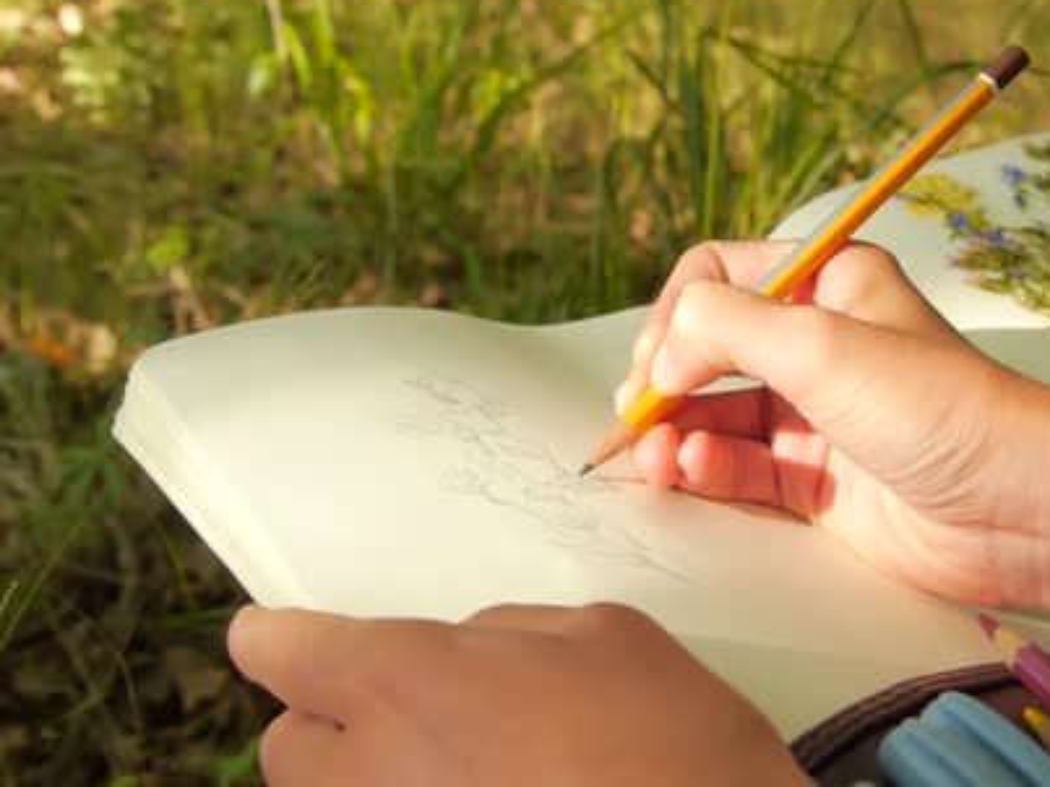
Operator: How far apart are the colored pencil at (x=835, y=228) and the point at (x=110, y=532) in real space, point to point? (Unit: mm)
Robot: About 284 millimeters
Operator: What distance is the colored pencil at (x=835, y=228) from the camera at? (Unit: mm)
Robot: About 603 millimeters
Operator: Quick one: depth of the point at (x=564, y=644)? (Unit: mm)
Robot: About 506 millimeters
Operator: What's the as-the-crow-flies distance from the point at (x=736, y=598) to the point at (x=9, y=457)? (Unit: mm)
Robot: About 313 millimeters
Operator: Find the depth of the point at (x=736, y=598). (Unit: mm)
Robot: About 567 millimeters
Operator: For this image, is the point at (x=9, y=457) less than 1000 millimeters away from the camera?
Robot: Yes
